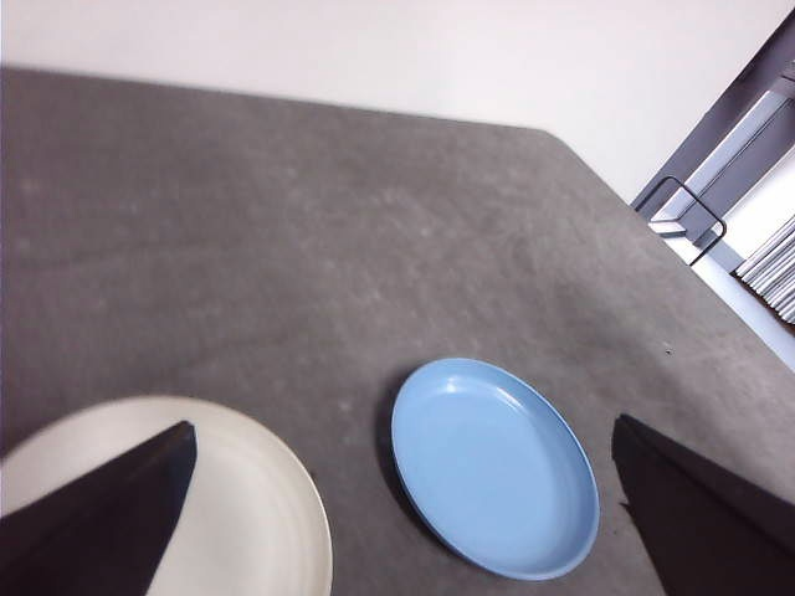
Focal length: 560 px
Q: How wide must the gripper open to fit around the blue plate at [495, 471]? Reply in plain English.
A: 19.6 centimetres wide.
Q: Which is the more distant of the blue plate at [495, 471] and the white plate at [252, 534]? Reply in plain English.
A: That would be the blue plate.
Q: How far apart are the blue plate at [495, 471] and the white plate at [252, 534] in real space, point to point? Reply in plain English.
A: Approximately 21.6 centimetres.
